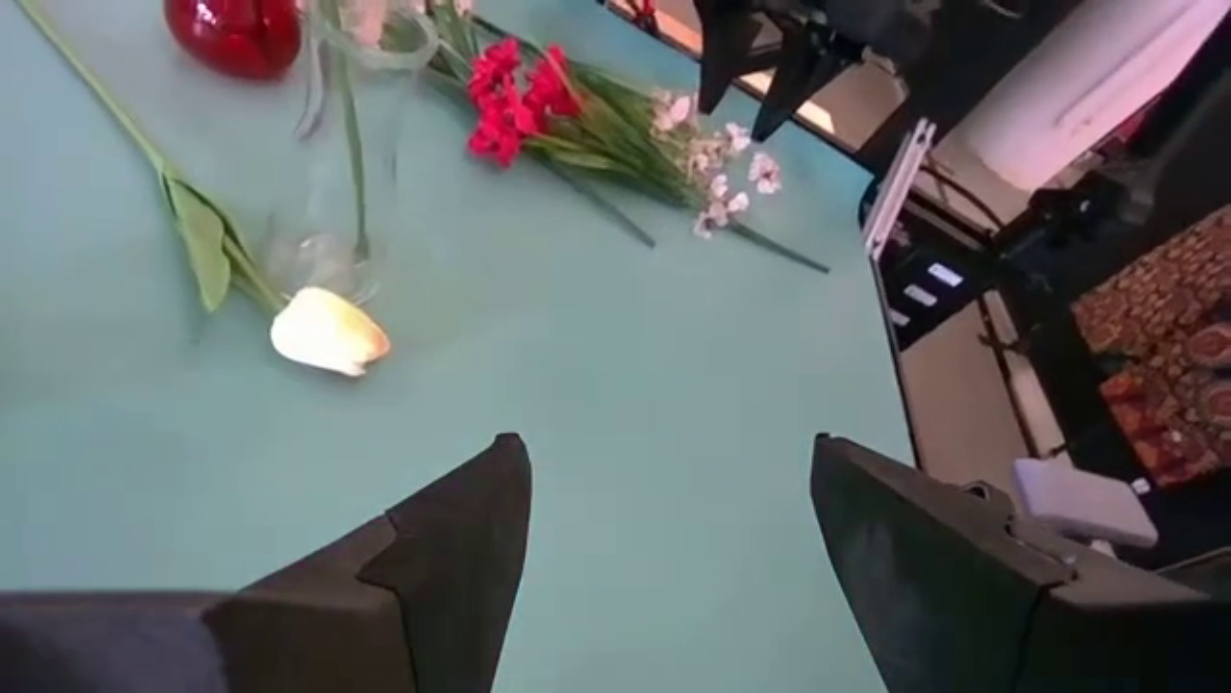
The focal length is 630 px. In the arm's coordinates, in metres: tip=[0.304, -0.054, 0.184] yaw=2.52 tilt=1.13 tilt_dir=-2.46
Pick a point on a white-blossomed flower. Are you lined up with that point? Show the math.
White-blossomed flower: at (327, 335)
Spot straight below the gripper: (409, 692)
Offset right in the image: about -0.072 m
Offset up in the image: about 0.129 m
Image right, in the arm's axes = (cos(yaw), sin(yaw)) = (cos(2.52), sin(2.52)) = (-0.813, 0.582)
Image up, in the arm's axes = (-sin(yaw), cos(yaw)) = (-0.582, -0.813)
Move = offset right * image right + offset up * image up = -0.072 * (-0.813, 0.582) + 0.129 * (-0.582, -0.813) = (-0.017, -0.147) m
Goal = tip + move = (0.304, -0.054) + (-0.017, -0.147) = (0.287, -0.201) m
Length of the move = sqrt((-0.017)^2 + (-0.147)^2) = 0.148 m
Lined up (within 0.02 m)? 0.148 >= 0.02, so no
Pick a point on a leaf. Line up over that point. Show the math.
Leaf: at (199, 222)
Spot straight below the gripper: (409, 692)
Offset right in the image: about -0.143 m
Offset up in the image: about 0.178 m
Image right, in the arm's axes = (cos(yaw), sin(yaw)) = (cos(2.52), sin(2.52)) = (-0.813, 0.582)
Image up, in the arm's axes = (-sin(yaw), cos(yaw)) = (-0.582, -0.813)
Move = offset right * image right + offset up * image up = -0.143 * (-0.813, 0.582) + 0.178 * (-0.582, -0.813) = (0.013, -0.228) m
Goal = tip + move = (0.304, -0.054) + (0.013, -0.228) = (0.317, -0.282) m
Length of the move = sqrt(0.013^2 + (-0.228)^2) = 0.228 m
Lined up before moving (within 0.02 m)? 0.228 >= 0.02, so no
